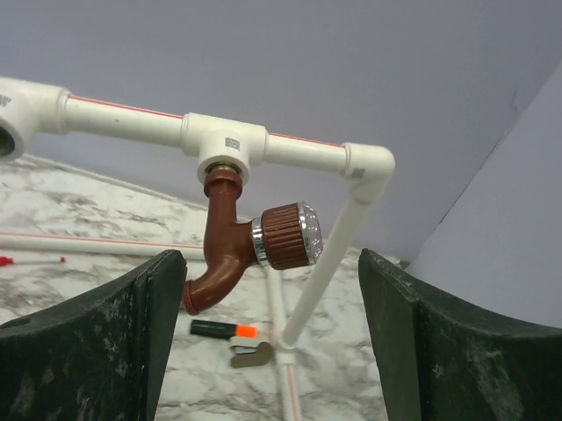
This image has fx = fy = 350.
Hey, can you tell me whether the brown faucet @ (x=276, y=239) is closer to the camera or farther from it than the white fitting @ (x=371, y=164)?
closer
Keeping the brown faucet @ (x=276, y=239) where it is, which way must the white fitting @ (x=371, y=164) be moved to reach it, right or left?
left
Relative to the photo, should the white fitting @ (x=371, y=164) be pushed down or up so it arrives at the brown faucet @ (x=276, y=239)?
down
